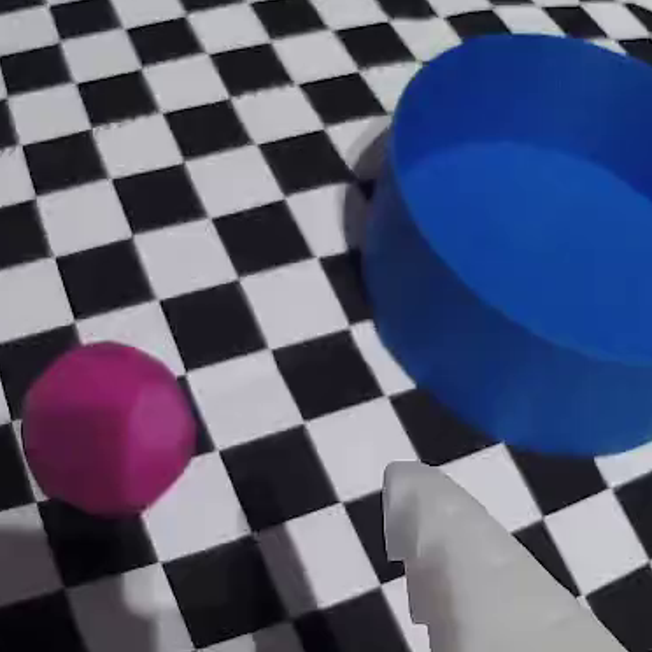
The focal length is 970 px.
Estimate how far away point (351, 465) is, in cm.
20.5
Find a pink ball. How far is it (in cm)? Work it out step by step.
Location: (106, 412)
Opposite edges: (23, 429), (195, 429)
Apparent span = 195 - 23 = 172 px
Real span ≈ 3.3 cm
Depth = focal length · real span / apparent span = 970 · 3.3 / 172 = 18.6 cm
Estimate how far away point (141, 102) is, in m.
0.258
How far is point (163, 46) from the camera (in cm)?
27.3
